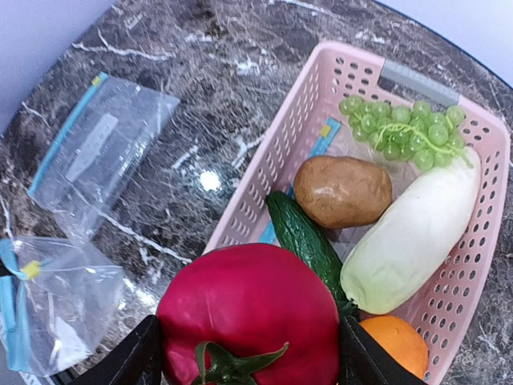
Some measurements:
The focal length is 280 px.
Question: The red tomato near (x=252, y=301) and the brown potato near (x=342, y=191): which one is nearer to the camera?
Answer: red tomato

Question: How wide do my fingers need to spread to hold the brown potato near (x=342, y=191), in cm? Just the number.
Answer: 6.2

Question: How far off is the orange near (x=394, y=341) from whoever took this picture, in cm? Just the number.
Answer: 15.4

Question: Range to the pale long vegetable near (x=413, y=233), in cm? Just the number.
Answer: 17.7

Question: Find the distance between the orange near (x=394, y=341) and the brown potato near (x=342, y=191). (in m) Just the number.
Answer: 0.124

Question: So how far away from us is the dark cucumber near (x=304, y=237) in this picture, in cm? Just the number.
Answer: 23.1

